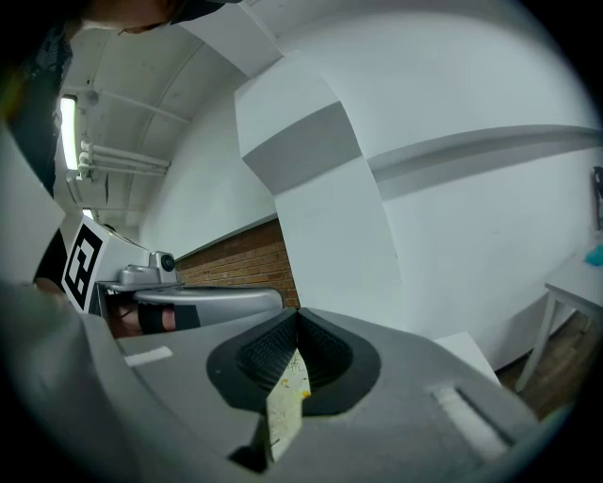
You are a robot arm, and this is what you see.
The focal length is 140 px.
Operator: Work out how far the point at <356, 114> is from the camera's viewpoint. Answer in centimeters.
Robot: 44.0
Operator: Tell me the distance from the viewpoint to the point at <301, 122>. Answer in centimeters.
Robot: 37.4
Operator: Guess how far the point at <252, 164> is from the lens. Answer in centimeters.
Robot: 49.9
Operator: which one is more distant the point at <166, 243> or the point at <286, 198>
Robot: point at <166, 243>
